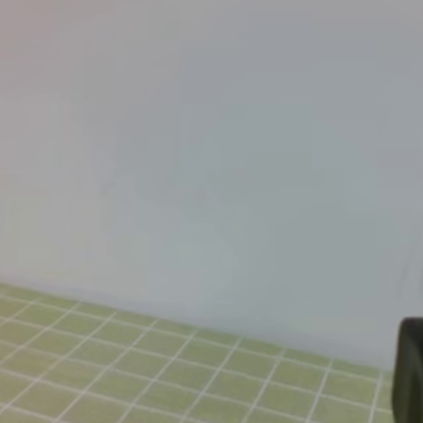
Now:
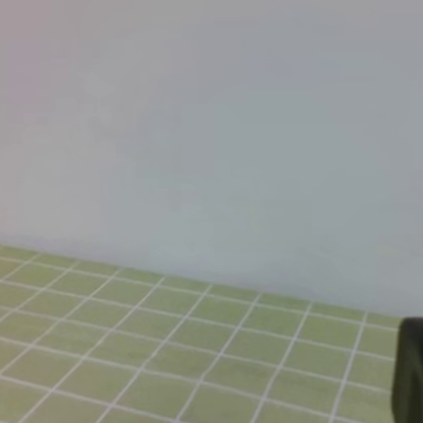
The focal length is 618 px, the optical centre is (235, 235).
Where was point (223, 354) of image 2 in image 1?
[205, 393]
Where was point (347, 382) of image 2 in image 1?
[310, 421]
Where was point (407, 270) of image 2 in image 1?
[368, 324]
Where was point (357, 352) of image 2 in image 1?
[321, 395]
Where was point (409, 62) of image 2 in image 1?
[370, 150]
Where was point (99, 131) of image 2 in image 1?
[104, 191]
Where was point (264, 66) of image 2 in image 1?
[249, 146]
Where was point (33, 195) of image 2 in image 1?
[41, 242]
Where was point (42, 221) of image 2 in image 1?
[47, 266]
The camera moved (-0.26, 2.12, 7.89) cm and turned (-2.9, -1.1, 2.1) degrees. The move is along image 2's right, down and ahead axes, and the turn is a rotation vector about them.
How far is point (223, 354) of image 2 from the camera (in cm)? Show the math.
Match in image 1: (205, 393)
Lens distortion: small
Without the rotation = (205, 393) rotated by (2.9, 1.1, -2.1) degrees = (222, 361)
Disparity in y = 361 - 354 = 7 px, too small to triangulate
Depth by eye ≈ 48.4 cm
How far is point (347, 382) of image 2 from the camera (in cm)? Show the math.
Match in image 1: (310, 421)
Lens distortion: small
Without the rotation = (310, 421) rotated by (2.9, 1.1, -2.1) degrees = (327, 385)
Disparity in x = 327 - 347 = -20 px
Pixels from centre = 327 - 235 = 92 px
Depth = (focal length * move right - pixels from centre * move ahead) / disparity = (618 * (-0.26) - 92 * 7.89) / (-20) = (-160.68 - 725.88) / (-20) = -886.56 / (-20) = 44.3 cm
